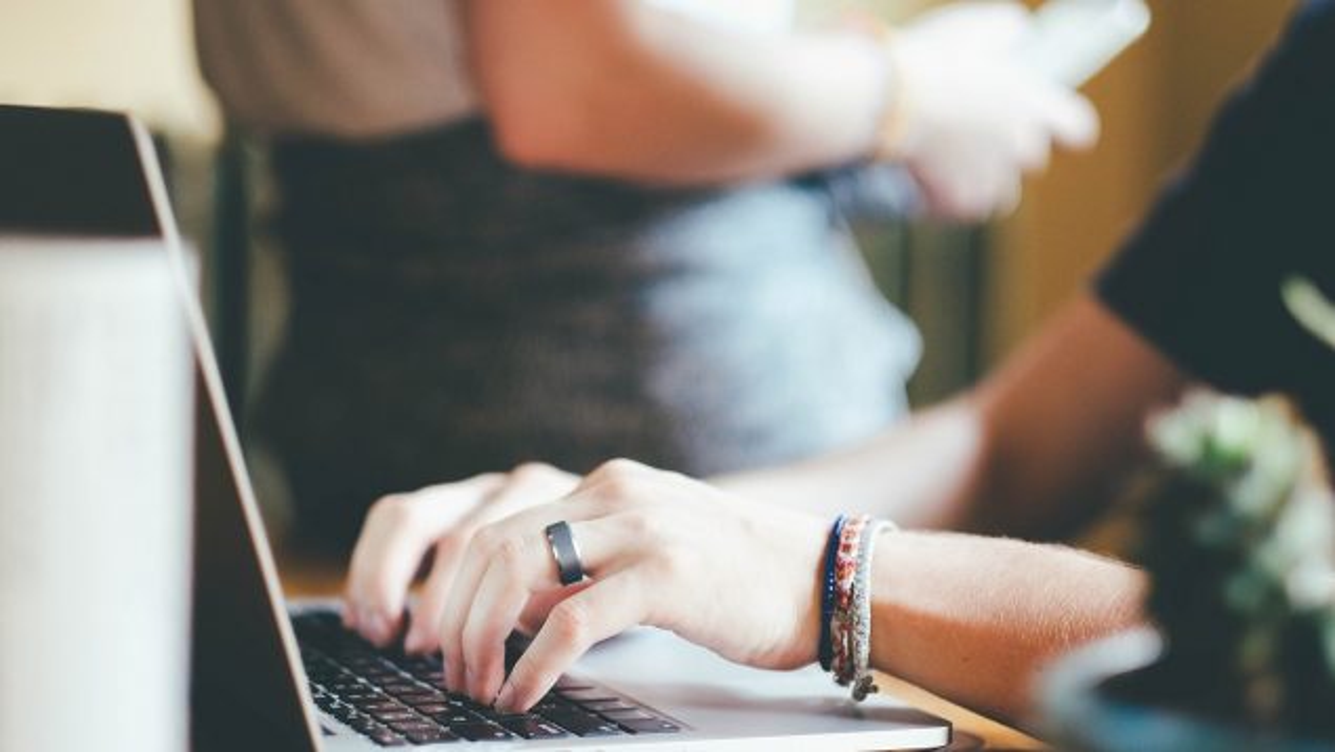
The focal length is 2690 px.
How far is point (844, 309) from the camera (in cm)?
136.8
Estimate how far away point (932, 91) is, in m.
1.34
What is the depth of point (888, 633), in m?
0.92
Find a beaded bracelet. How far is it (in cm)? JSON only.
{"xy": [854, 603], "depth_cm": 91.7}
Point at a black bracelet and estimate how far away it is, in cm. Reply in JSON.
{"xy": [829, 593], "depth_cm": 92.1}
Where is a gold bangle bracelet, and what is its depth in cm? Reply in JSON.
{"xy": [892, 103], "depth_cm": 131.9}
